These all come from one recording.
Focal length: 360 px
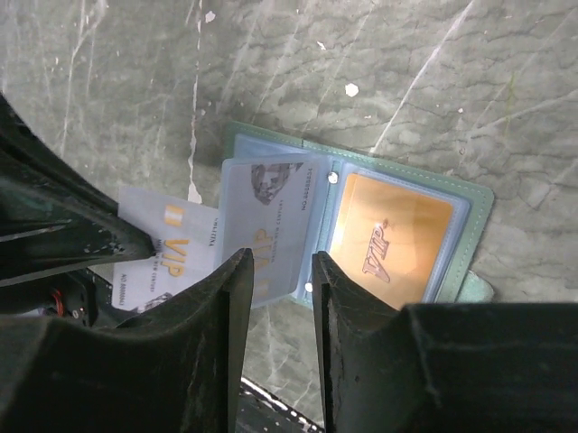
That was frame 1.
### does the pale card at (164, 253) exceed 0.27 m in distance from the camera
No

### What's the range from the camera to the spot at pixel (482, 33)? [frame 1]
Approximately 0.150 m.

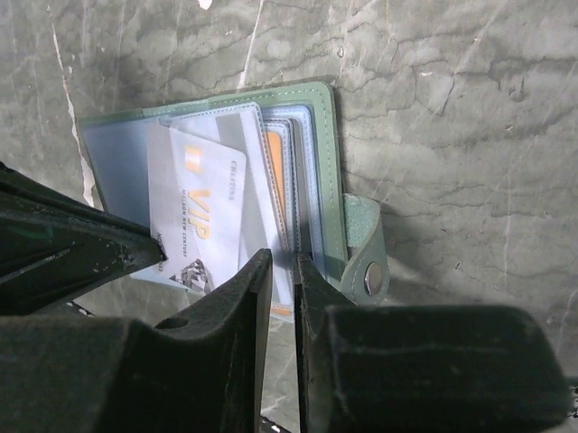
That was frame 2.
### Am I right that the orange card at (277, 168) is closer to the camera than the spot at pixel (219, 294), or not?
No

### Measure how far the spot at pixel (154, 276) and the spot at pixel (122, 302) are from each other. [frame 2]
0.073 m or so.

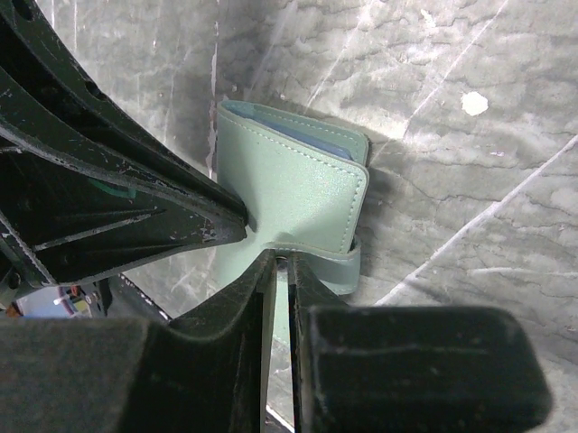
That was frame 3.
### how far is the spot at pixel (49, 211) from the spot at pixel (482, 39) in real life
That's roughly 0.161 m.

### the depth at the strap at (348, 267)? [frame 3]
0.145 m from the camera.

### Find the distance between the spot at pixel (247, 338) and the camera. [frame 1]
0.271 m or so.

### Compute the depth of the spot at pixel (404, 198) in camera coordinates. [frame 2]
Depth: 0.127 m.

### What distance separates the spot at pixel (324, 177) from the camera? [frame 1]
0.202 m from the camera.

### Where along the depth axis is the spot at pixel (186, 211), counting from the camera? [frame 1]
Close to 0.175 m.

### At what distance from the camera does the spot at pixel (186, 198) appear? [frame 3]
Roughly 0.141 m from the viewpoint.

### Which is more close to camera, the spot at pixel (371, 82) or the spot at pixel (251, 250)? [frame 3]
The spot at pixel (371, 82) is nearer the lens.

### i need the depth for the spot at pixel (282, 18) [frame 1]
Around 0.199 m.

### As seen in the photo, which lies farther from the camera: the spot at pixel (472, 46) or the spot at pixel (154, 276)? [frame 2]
It's the spot at pixel (154, 276).

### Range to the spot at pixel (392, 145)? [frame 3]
The spot at pixel (392, 145) sits about 0.129 m away.

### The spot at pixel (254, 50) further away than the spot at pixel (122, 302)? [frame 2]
No

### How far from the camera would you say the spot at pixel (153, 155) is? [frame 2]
It's roughly 0.163 m from the lens.

